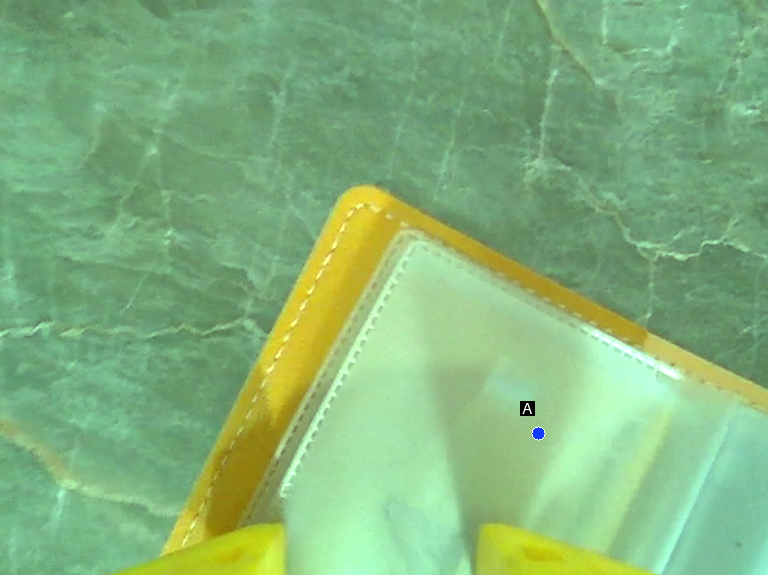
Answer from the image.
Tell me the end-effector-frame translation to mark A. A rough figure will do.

Right: 0.03 meters; up: 0.02 meters; forward: 0.01 meters

